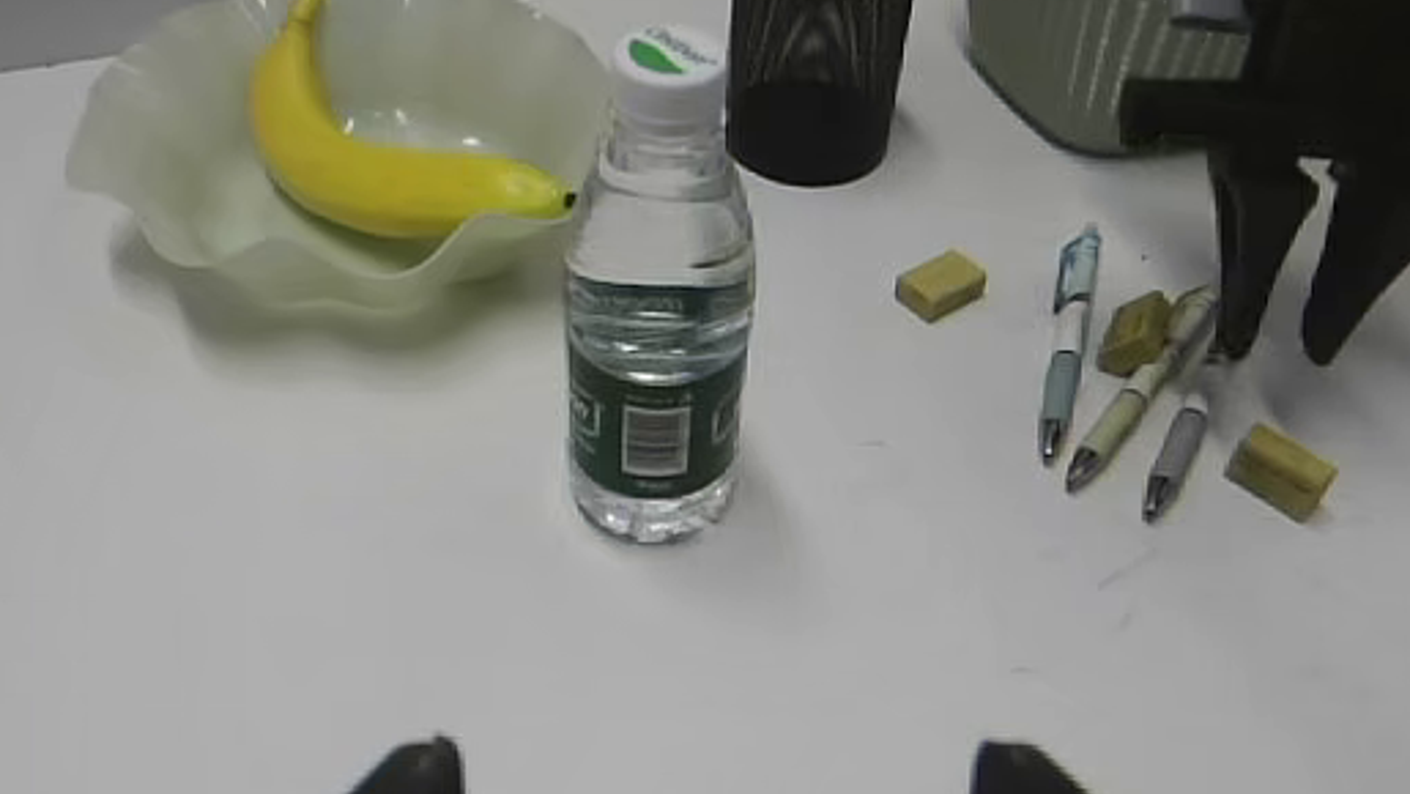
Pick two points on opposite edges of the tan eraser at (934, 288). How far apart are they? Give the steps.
Real size ≈ 3.4 cm
Edges: (904, 306), (976, 265)
Size in the image = √((976 − 904)² + (306 − 265)²) = 83 px
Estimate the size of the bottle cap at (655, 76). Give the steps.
Real size ≈ 2.8 cm
Edges: (614, 76), (724, 76)
Size in the image = 724 − 614 = 110 px
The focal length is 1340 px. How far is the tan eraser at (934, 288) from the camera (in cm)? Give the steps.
Depth = focal length × real size / size in the image = 1340 × 3.4 / 83 = 54.9 cm
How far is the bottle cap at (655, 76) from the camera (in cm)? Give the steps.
Depth = focal length × real size / size in the image = 1340 × 2.8 / 110 = 34.1 cm
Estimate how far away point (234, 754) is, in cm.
39.2
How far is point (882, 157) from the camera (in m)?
0.615
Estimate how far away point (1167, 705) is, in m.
0.419
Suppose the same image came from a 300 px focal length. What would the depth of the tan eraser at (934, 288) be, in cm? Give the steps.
Depth = focal length × real size / size in the image = 300 × 3.4 / 83 = 12.3 cm
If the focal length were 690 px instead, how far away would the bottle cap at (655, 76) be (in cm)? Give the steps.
Depth = focal length × real size / size in the image = 690 × 2.8 / 110 = 17.6 cm
